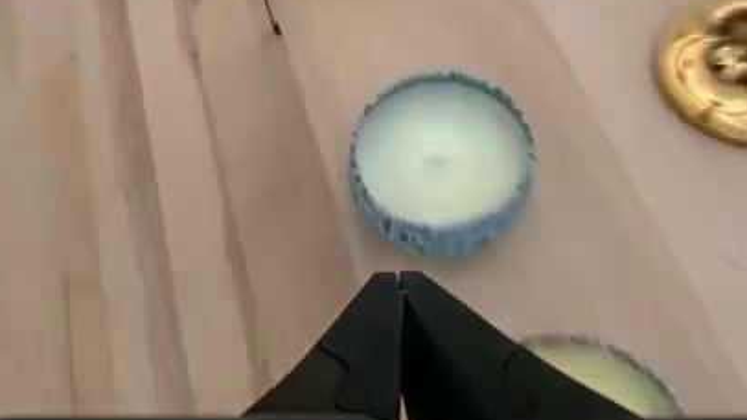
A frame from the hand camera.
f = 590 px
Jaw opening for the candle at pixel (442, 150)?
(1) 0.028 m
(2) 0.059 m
(2)
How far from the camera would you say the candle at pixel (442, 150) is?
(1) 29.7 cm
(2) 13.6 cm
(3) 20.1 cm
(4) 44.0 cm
(3)
